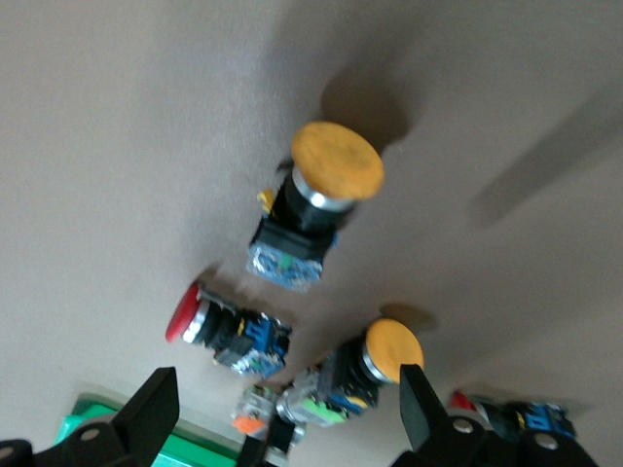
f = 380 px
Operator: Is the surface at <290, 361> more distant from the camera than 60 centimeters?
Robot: no
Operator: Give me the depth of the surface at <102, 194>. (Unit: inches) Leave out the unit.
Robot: 8.3
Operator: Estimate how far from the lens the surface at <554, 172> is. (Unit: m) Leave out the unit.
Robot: 0.153
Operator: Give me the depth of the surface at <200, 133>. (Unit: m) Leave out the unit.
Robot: 0.172
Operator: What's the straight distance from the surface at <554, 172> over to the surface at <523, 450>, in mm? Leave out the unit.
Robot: 109
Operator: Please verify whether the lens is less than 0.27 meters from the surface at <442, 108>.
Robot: yes
